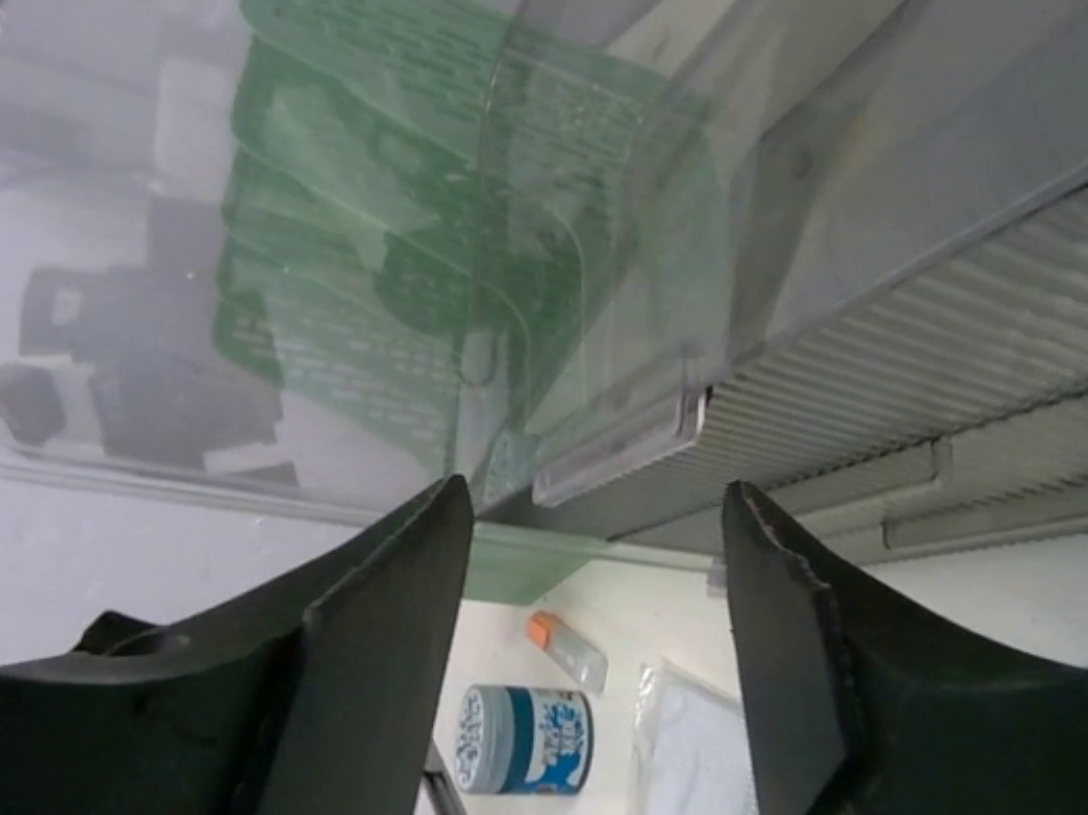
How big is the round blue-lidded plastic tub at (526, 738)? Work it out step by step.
Physical size ≈ 8.5 cm
Edge pixels: (457, 739), (592, 739)
Size in the image = 592 - 457 = 135 px
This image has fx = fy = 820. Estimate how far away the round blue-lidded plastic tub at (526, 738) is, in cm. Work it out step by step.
Distance = focal length · physical size / size in the image = 820 · 8.5 / 135 = 51.6 cm
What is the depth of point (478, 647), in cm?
77.3
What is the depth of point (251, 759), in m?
0.07
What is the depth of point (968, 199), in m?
0.10
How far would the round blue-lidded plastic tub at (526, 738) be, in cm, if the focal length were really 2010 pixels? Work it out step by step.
Distance = focal length · physical size / size in the image = 2010 · 8.5 / 135 = 126.6 cm
